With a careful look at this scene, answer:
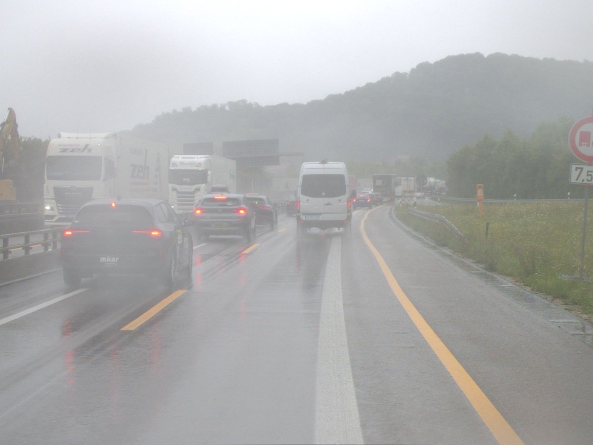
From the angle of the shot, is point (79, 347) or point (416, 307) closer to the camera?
point (416, 307)

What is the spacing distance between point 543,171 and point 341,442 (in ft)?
43.2

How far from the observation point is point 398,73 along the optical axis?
67.9ft

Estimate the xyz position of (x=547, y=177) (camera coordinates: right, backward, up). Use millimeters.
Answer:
(4061, -20440, 725)

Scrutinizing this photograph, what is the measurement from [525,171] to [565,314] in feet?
7.78

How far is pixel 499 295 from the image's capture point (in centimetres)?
2056

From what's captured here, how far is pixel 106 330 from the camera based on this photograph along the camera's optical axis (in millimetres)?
19329

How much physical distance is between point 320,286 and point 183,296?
82.6 feet

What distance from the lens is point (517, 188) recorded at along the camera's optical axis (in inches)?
809

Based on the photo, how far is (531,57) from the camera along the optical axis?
66.7 feet

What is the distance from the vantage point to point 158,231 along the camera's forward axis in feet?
63.9

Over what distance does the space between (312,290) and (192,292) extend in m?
24.4

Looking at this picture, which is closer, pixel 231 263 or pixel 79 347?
pixel 79 347

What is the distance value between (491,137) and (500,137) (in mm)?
140

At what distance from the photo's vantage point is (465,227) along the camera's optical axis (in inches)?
815

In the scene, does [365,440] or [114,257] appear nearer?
[365,440]

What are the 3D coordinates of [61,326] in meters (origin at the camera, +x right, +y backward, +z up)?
(-3.54, -19.21, -1.55)

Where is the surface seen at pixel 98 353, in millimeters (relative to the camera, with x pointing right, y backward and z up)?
(-3003, -19276, -1964)

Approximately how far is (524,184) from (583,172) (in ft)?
3.12

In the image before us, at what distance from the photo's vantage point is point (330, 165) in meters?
44.3

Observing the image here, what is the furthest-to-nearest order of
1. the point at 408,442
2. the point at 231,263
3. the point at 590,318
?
1. the point at 231,263
2. the point at 590,318
3. the point at 408,442

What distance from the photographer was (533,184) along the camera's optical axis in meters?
20.5

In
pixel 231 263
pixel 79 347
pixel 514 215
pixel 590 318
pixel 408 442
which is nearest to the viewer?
pixel 408 442
